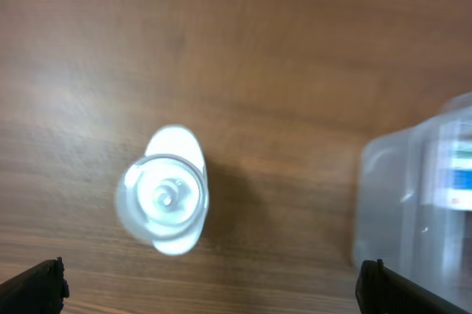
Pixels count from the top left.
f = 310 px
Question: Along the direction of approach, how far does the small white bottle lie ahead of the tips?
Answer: ~1.5 centimetres

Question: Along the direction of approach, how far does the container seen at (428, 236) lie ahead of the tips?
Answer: ~12.2 centimetres

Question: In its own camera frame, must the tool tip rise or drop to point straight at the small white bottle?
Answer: up

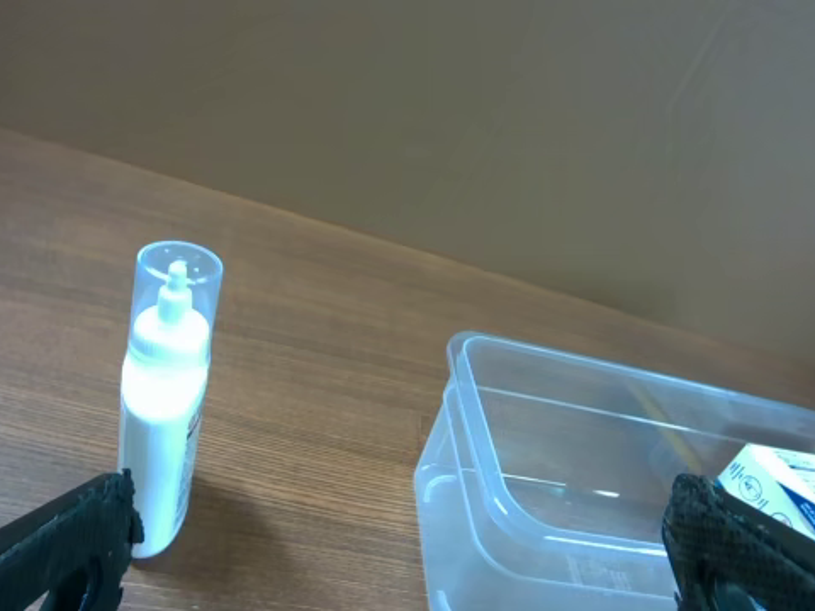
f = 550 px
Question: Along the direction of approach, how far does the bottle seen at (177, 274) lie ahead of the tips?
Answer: ~11.4 centimetres

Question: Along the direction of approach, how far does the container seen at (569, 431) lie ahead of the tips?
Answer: ~20.5 centimetres

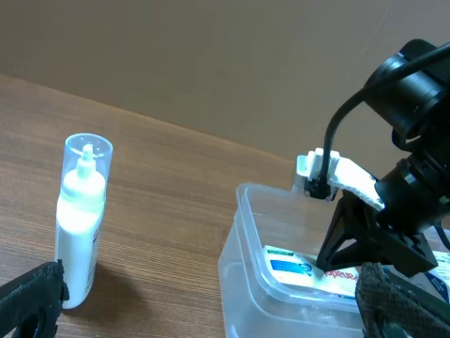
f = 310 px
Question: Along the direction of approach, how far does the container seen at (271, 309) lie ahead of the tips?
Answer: ~7.4 centimetres

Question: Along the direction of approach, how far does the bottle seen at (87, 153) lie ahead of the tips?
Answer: ~11.1 centimetres

